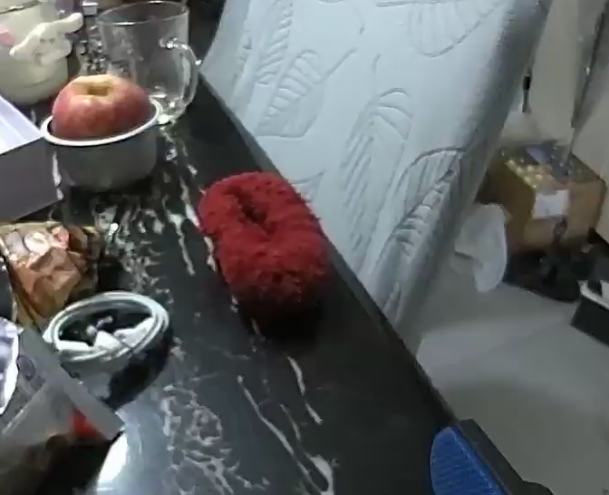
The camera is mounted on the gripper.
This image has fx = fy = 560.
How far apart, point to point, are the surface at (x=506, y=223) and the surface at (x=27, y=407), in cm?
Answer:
153.0
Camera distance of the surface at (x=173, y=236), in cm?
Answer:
38.1
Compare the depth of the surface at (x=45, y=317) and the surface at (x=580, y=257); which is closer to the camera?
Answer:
surface at (x=45, y=317)
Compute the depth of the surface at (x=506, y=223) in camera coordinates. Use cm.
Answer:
155.8
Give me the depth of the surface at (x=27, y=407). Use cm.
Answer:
20.7
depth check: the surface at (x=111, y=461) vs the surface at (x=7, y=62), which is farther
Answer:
surface at (x=7, y=62)
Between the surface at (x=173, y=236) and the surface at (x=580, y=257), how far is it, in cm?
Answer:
146.5
